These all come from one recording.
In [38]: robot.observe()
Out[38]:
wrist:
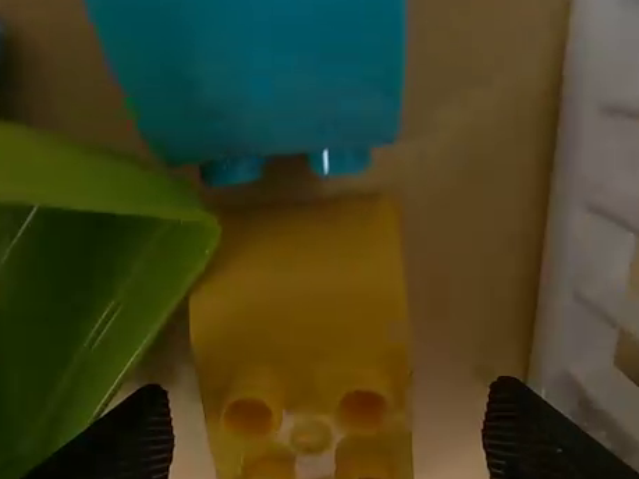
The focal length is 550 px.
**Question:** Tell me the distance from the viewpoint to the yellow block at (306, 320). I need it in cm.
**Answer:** 7.8 cm.

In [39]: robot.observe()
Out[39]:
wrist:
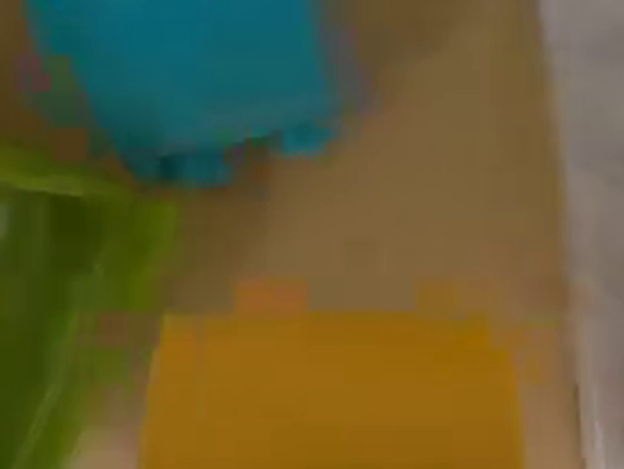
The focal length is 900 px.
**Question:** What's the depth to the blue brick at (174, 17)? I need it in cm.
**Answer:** 10.6 cm.

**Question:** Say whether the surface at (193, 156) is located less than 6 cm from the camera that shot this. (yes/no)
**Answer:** No.

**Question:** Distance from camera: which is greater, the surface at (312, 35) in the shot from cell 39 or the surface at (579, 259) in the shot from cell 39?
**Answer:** The surface at (579, 259) in the shot from cell 39.

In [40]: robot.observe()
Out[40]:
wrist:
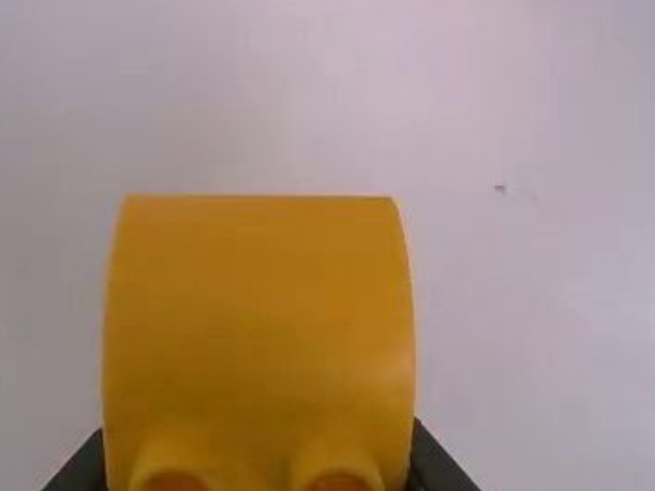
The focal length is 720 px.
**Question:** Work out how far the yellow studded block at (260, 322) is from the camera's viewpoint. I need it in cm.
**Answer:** 7.5 cm.

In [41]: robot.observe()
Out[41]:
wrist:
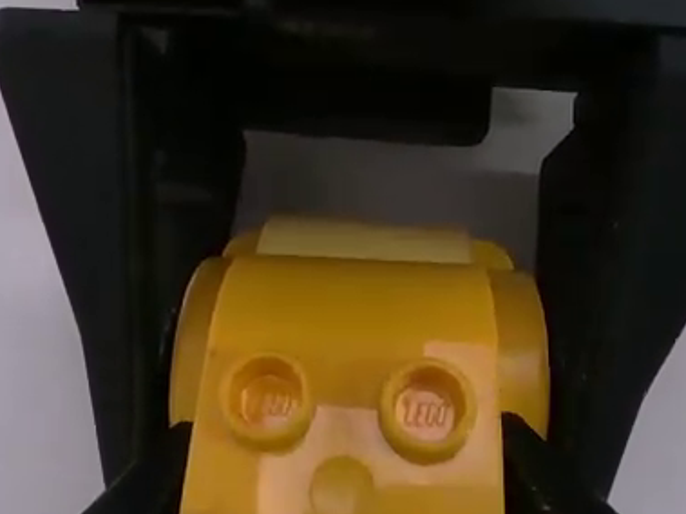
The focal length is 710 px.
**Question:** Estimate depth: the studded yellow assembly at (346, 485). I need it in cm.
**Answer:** 8.0 cm.

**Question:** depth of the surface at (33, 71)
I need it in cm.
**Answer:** 8.9 cm.

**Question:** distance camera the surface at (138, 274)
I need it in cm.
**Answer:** 9.9 cm.

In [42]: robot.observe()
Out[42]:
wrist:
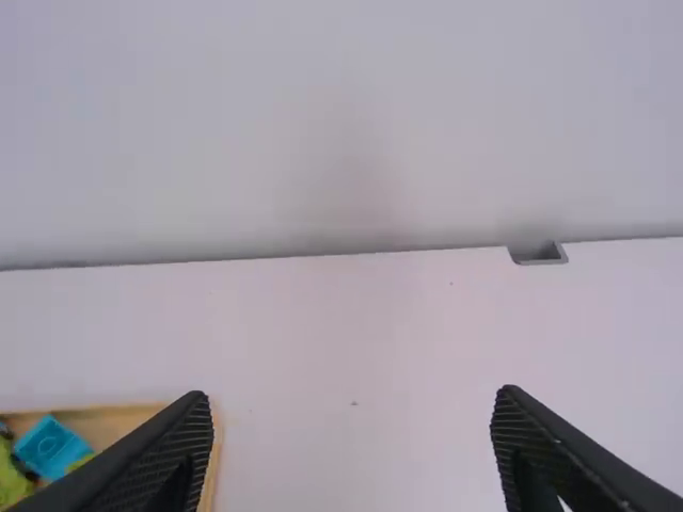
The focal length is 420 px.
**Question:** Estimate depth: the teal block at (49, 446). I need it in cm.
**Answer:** 33.5 cm.

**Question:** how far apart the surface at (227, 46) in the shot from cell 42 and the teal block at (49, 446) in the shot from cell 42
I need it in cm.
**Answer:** 35.9 cm.

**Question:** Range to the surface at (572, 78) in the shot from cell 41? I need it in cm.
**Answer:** 10.0 cm.

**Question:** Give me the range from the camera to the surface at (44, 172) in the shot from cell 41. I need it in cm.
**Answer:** 9.4 cm.

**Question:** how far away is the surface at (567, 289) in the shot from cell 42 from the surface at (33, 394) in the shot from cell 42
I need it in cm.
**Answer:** 55.3 cm.

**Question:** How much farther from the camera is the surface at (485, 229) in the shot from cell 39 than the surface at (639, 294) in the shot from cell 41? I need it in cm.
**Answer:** 4.7 cm.

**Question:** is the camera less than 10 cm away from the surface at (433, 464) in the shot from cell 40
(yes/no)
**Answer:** Yes.

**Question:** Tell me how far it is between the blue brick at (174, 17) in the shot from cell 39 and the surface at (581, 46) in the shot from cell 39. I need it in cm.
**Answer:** 5.6 cm.

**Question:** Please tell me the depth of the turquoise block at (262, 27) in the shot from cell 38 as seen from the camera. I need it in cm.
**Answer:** 5.9 cm.

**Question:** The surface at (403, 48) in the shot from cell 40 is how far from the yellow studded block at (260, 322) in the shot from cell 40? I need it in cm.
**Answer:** 9.5 cm.

